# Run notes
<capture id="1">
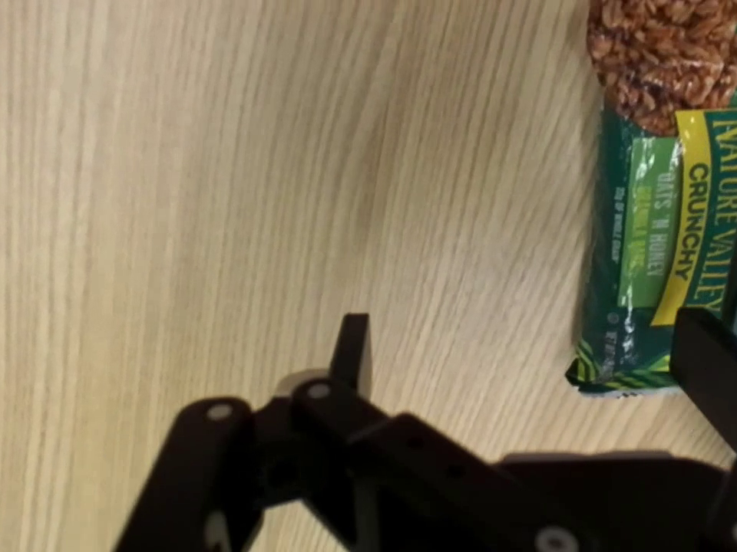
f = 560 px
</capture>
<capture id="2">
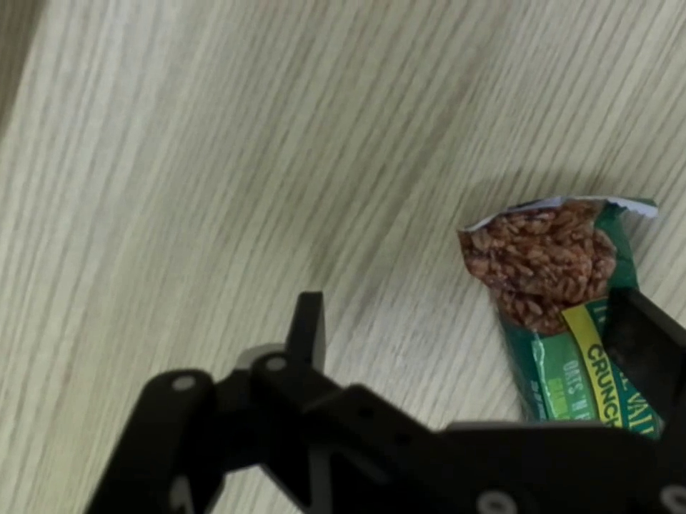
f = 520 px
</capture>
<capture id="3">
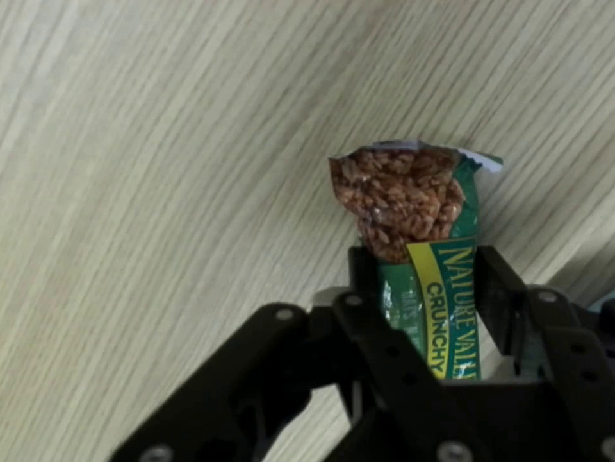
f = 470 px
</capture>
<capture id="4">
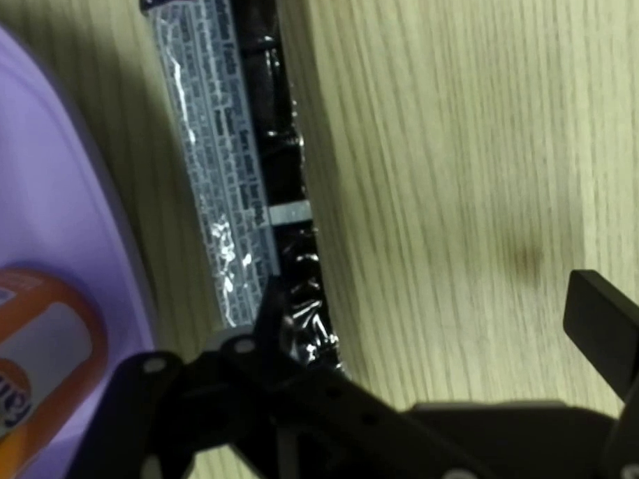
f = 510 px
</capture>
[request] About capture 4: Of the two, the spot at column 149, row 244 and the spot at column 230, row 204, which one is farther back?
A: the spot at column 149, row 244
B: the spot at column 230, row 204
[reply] A: the spot at column 149, row 244
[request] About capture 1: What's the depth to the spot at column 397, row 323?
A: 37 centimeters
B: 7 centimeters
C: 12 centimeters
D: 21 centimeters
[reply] D: 21 centimeters
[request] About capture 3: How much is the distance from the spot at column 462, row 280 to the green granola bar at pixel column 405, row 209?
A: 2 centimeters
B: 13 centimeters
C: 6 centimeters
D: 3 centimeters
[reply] D: 3 centimeters
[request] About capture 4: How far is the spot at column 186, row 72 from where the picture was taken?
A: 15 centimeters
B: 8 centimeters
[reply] A: 15 centimeters
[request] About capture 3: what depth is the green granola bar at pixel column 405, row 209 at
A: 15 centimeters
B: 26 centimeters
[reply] A: 15 centimeters
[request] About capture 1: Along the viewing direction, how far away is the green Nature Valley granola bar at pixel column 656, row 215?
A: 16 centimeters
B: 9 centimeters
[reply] A: 16 centimeters
